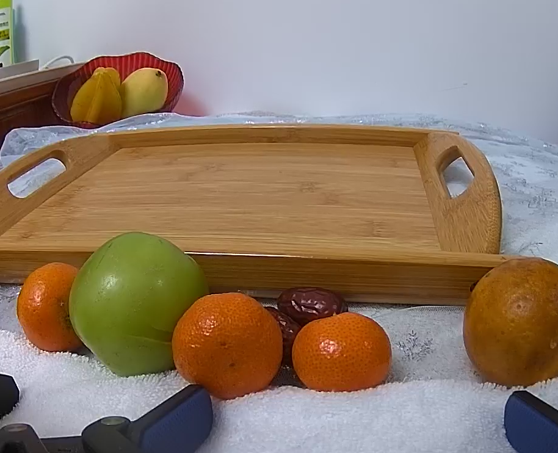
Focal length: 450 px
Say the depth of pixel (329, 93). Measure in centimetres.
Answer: 77.5 centimetres
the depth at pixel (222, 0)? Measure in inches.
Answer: 29.4 inches
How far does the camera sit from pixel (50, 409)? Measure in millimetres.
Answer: 148 millimetres
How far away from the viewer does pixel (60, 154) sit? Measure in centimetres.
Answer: 39.3 centimetres
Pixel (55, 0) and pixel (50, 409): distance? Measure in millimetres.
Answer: 939 millimetres
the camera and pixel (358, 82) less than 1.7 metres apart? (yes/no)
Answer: yes
